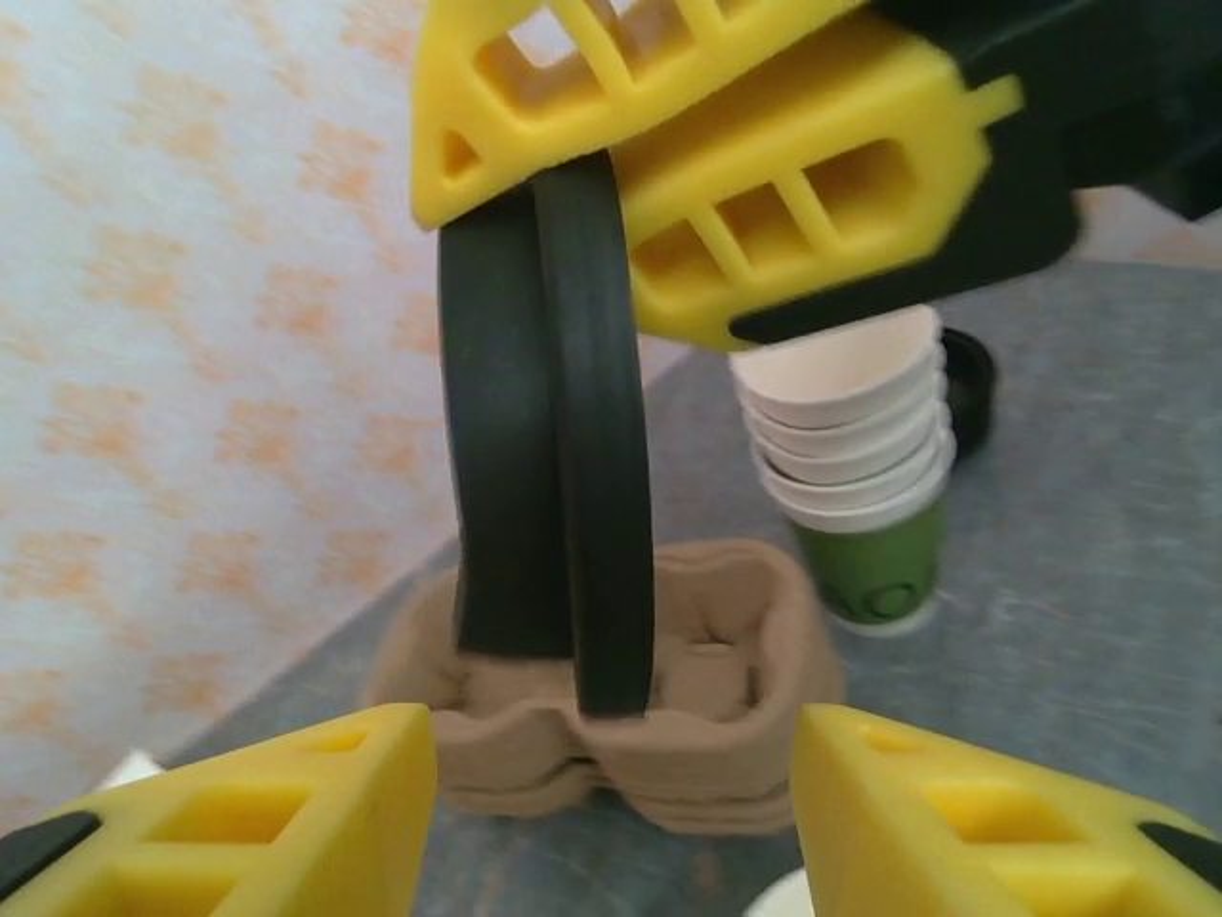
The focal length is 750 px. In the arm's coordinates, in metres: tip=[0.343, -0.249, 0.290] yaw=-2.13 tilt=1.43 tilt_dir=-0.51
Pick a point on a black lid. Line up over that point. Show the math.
Black lid: at (575, 440)
Spot straight below the gripper: (611, 738)
Gap right in the picture ≈ 0.011 m (measured in the arm's xy plane; from this camera angle, the point appears left of the landing spot)
Gap up in the picture ≈ 0.007 m
Picture right, in the arm's axes = (cos(yaw), sin(yaw)) = (cos(-2.13), sin(-2.13)) = (-0.531, -0.848)
Picture up, in the arm's axes = (-sin(yaw), cos(yaw)) = (0.848, -0.531)
Move = gap right · picture right + gap up · picture up = 0.011 · (-0.531, -0.848) + 0.007 · (0.848, -0.531) = (0.000, -0.013) m
New position = tip + move = (0.343, -0.249) + (0.000, -0.013) = (0.343, -0.262) m
Length of the move = √(0.000² + (-0.013)²) = 0.013 m
Lined up already (within 0.02 m)? 0.013 < 0.02, so yes
